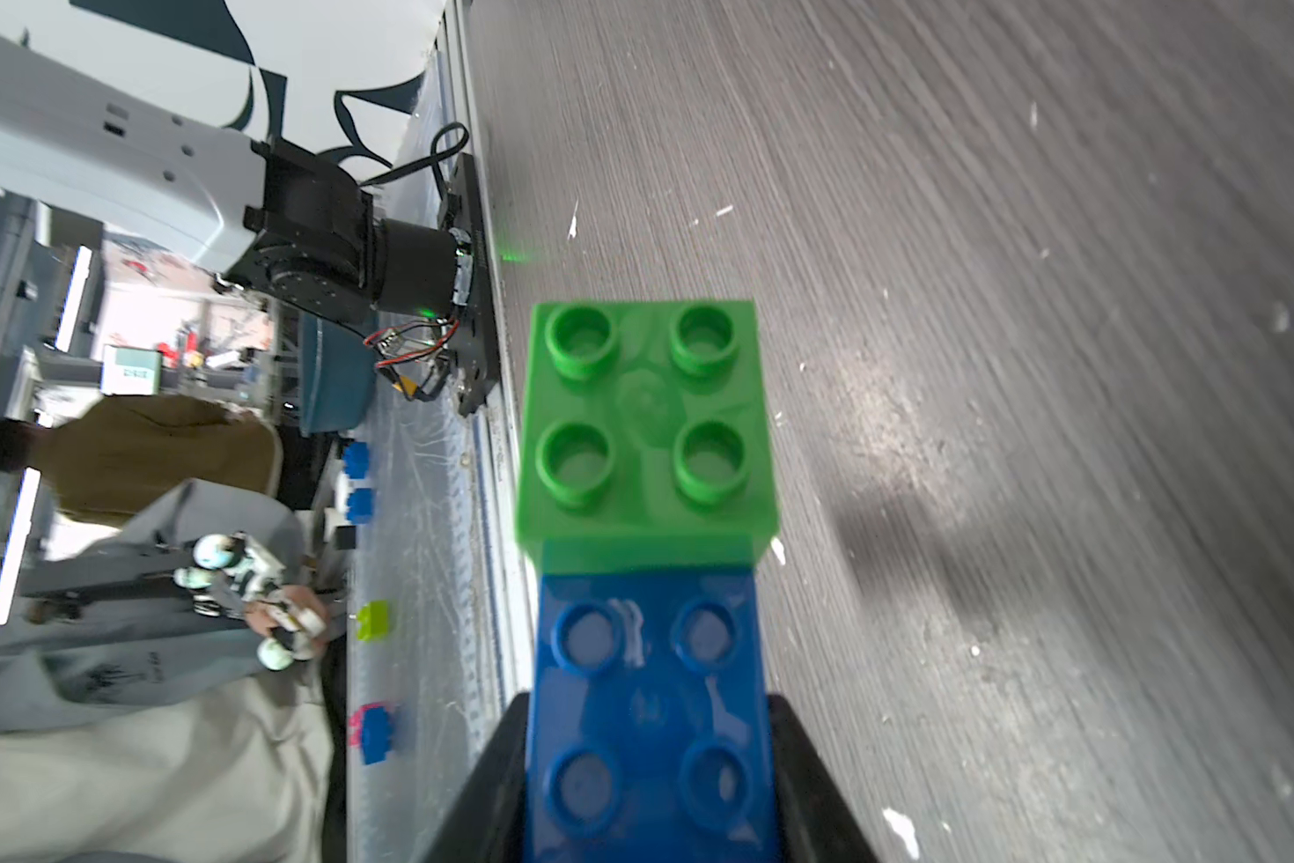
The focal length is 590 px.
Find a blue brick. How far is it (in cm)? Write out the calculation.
Pixel: (646, 730)
Opposite edges: (529, 724), (767, 717)
Apparent size = sqrt((767 - 529)^2 + (724 - 717)^2) = 238 px
Physical size ≈ 3.0 cm
Distance = focal length * physical size / apparent size = 590 * 3.0 / 238 = 7.4 cm
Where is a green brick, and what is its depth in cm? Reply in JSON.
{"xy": [646, 448], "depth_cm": 7.8}
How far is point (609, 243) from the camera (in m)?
0.295
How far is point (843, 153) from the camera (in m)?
0.179
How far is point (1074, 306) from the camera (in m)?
0.125
